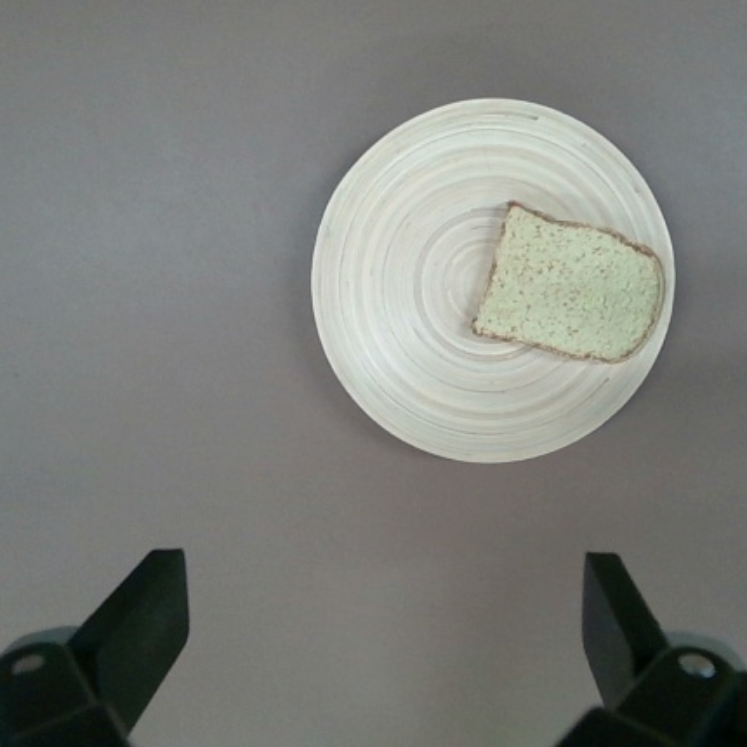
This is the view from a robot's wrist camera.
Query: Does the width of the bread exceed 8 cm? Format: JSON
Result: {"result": true}
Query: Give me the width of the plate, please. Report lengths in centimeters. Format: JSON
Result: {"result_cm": 30.2}
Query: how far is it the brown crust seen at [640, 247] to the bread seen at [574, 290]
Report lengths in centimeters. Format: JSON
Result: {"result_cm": 6.3}
